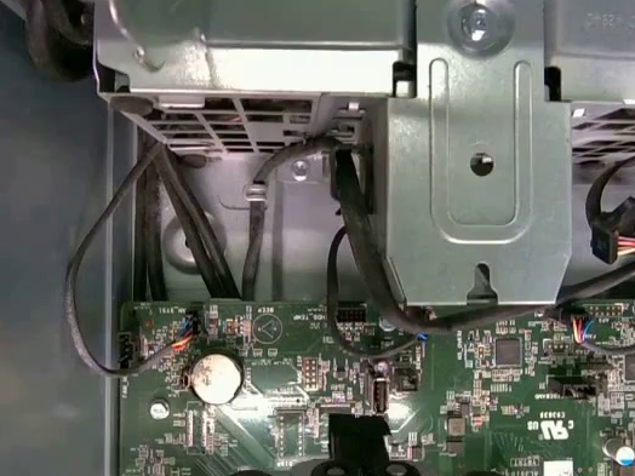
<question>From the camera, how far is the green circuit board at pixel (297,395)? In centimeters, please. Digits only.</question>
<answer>20.0</answer>
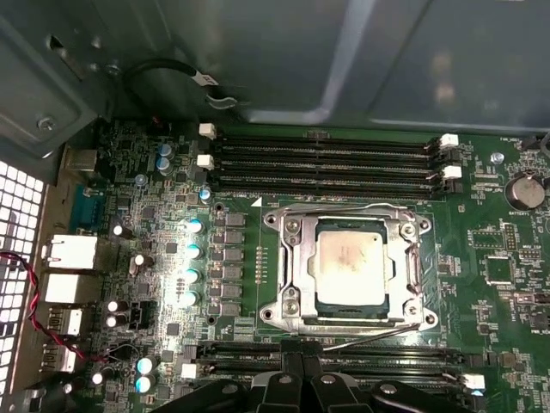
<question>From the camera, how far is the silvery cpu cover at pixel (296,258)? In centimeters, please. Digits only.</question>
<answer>19.7</answer>
